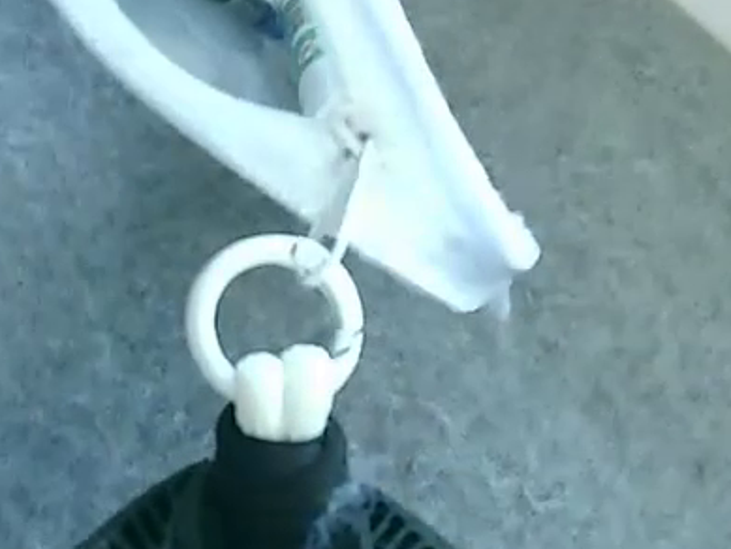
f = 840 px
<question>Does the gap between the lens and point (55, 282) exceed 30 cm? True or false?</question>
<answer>false</answer>
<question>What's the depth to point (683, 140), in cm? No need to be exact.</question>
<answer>40 cm</answer>
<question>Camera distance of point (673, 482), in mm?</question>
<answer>283 mm</answer>
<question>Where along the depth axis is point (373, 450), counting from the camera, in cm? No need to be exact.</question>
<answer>25 cm</answer>
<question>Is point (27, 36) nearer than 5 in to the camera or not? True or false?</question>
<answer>false</answer>
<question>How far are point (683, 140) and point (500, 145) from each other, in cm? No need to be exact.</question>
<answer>10 cm</answer>
